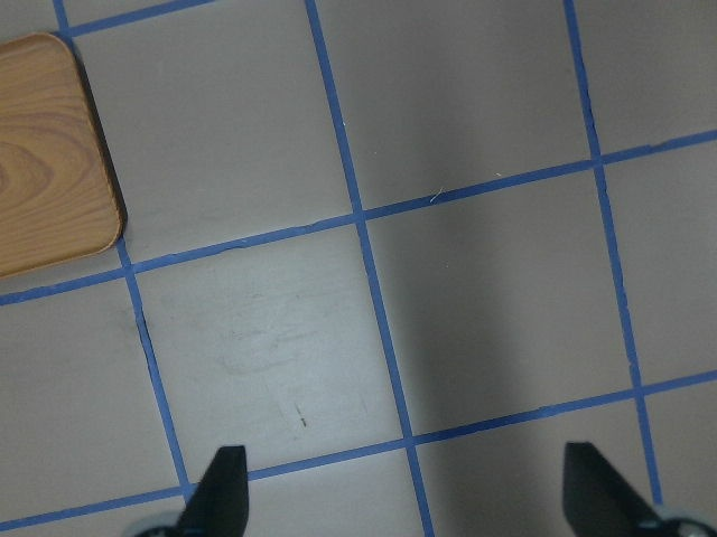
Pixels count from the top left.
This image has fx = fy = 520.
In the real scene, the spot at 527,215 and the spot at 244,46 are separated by 324 mm, point to point.
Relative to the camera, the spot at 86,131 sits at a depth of 512 mm.
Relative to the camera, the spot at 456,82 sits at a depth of 506 mm.
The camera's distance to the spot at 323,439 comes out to 541 mm.
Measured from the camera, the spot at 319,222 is 520 mm away.
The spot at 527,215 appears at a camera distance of 517 mm.
